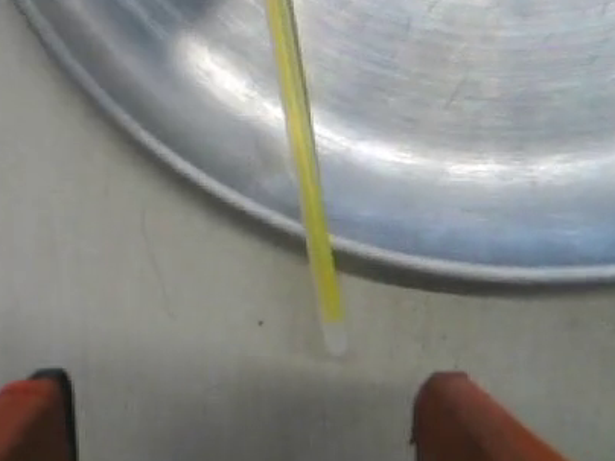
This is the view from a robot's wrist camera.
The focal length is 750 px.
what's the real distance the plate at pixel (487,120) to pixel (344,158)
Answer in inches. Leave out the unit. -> 1.2
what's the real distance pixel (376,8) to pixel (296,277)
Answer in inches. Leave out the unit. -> 2.5
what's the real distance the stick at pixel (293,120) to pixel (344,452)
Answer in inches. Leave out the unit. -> 3.1
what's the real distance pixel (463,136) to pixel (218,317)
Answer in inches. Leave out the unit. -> 2.8
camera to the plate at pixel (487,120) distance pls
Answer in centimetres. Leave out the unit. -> 16.6
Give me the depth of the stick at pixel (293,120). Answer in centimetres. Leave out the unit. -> 17.0
